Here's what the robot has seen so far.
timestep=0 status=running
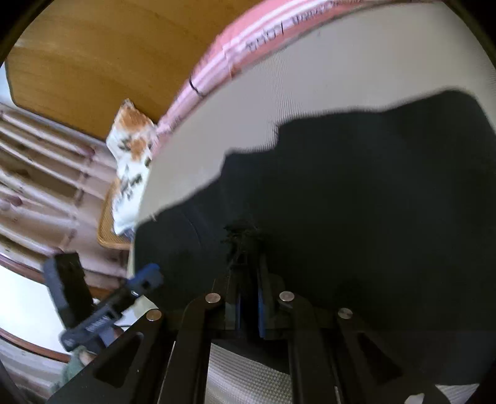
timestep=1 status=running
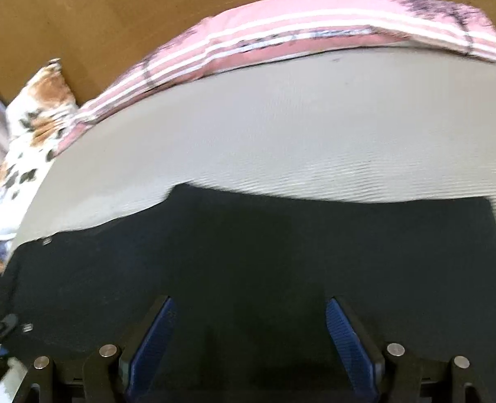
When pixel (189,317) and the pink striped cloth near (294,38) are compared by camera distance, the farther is the pink striped cloth near (294,38).
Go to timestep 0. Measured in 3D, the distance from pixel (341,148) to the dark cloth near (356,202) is 53 mm.
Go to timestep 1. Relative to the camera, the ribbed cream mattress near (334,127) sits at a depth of 239 mm.
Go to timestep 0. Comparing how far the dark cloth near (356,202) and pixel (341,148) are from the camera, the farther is pixel (341,148).
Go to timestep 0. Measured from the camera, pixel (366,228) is 117 mm away.
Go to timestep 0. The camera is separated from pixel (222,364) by 159 mm.
